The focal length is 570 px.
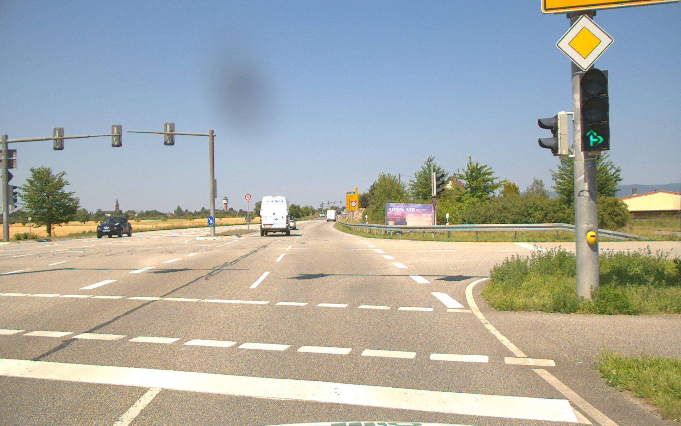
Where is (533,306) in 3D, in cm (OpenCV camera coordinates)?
(280, 139, 857)

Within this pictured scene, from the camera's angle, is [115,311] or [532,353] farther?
[115,311]

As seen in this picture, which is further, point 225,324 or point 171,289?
point 171,289

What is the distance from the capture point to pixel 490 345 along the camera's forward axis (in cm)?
648

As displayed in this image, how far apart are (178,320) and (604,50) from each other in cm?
728

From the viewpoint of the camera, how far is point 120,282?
41.1ft

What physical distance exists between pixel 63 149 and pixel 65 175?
102ft

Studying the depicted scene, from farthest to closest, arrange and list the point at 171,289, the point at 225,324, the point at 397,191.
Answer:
the point at 397,191 > the point at 171,289 > the point at 225,324

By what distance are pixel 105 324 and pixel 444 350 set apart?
461 cm

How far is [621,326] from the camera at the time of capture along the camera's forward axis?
7398 mm

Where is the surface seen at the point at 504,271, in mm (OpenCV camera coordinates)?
(3111, 1160, 11220)

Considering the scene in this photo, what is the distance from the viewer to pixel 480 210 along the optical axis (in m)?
44.2

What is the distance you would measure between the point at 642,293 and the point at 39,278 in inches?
505

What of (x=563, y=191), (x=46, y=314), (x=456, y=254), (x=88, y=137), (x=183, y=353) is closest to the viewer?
(x=183, y=353)

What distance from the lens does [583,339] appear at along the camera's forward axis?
6739mm

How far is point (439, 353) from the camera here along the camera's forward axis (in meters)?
6.10

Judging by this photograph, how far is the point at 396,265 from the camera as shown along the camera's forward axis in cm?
1571

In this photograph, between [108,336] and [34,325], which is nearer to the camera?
[108,336]

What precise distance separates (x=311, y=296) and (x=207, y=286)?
8.79 feet

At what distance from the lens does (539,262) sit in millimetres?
13001

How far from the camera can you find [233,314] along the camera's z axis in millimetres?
8415

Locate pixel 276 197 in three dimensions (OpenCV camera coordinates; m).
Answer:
(-4.68, -0.75, 38.59)

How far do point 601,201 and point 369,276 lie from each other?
1210 inches
